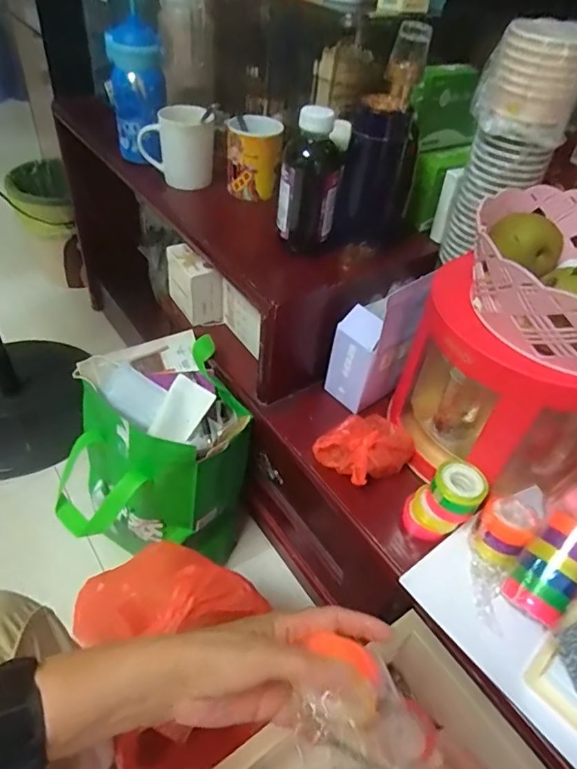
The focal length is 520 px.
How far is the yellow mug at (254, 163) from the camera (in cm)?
78.3
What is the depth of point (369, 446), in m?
0.613
